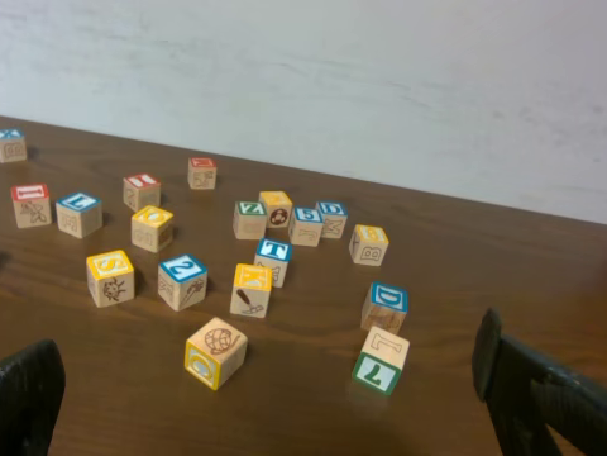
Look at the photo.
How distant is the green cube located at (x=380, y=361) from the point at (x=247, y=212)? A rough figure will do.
Somewhere around 0.20 m.

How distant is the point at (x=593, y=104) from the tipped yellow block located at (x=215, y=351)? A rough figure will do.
Somewhere around 0.60 m.

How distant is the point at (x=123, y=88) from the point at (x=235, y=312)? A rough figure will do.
Somewhere around 0.40 m.

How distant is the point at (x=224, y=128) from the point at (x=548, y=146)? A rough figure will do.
Somewhere around 0.47 m.

